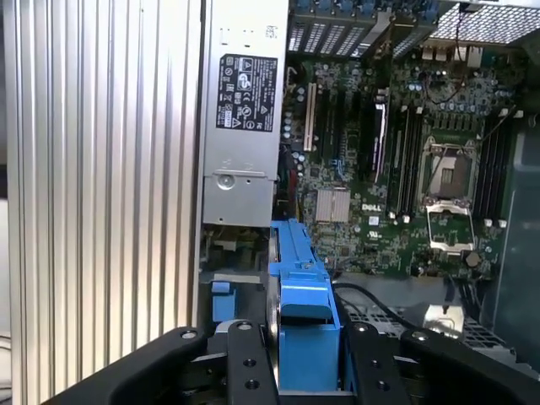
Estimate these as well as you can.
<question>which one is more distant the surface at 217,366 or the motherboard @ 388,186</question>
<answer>The motherboard @ 388,186 is deeper.</answer>
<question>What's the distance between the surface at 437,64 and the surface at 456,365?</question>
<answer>About 0.436 meters apart.</answer>
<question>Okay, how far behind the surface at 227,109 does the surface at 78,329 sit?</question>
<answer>Approximately 0.190 meters.</answer>
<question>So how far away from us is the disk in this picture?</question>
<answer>It's 0.125 meters away.</answer>
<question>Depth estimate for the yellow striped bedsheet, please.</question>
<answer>This photo doesn't show any yellow striped bedsheet.</answer>
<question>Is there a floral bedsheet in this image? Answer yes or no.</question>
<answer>No</answer>
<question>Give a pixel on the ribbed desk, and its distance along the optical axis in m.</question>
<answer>102,169, 0.456 meters</answer>
